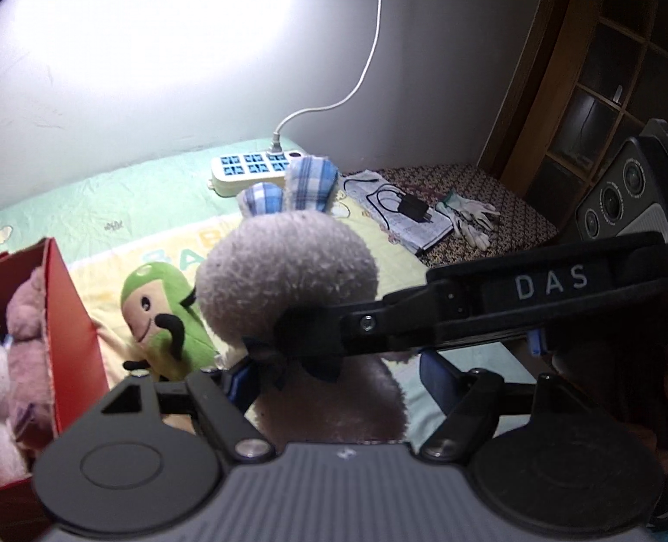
How far away does the green plush toy sit from the point where this was shot?
21.7 cm

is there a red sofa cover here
no

Compute the depth of the white power strip in camera coordinates.
50.3 cm

